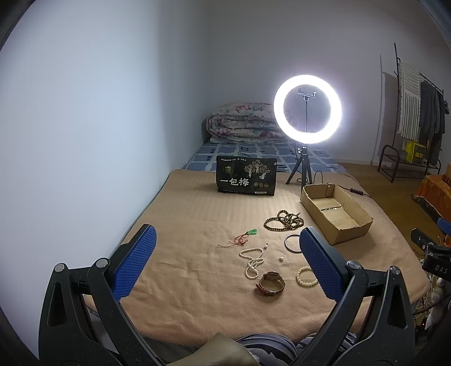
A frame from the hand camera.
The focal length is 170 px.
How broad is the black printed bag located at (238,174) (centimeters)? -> about 14.4 centimeters
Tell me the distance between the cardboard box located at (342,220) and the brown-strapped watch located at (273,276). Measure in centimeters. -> about 34.0 centimeters
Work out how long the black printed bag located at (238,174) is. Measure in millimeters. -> about 235 millimeters
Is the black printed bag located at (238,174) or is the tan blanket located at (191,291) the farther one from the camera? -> the black printed bag
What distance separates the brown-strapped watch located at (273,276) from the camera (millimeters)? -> about 340 millimeters
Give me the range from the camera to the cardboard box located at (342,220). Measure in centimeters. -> about 49.2 centimeters
